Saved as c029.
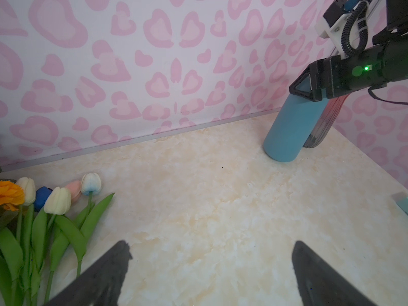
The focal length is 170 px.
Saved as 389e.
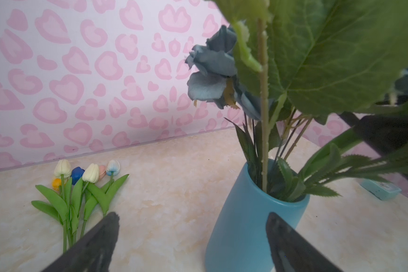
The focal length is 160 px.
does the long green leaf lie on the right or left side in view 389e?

left

